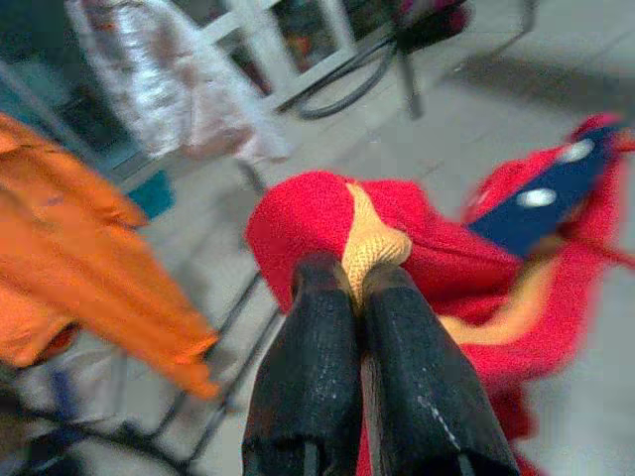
Operator: is pixel (x=173, y=308) nearer to camera compared to pixel (x=369, y=268)
(A) Yes
(B) No
Robot: B
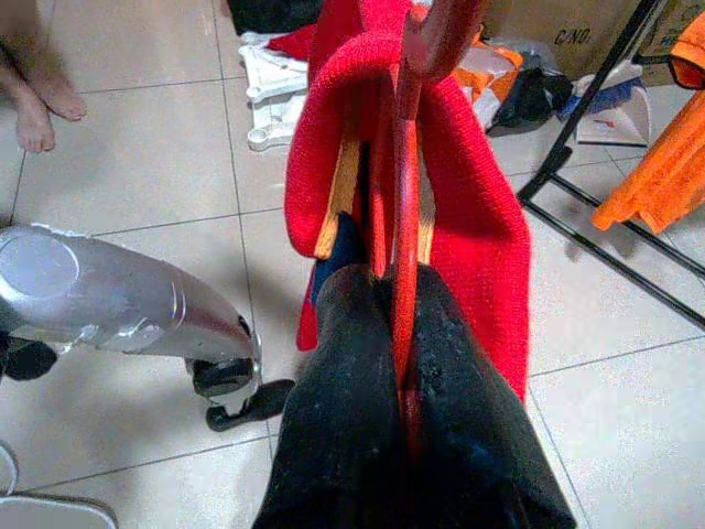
Operator: is pixel (x=604, y=505) nearer to camera compared to pixel (x=600, y=222)
(A) No
(B) Yes
Robot: B
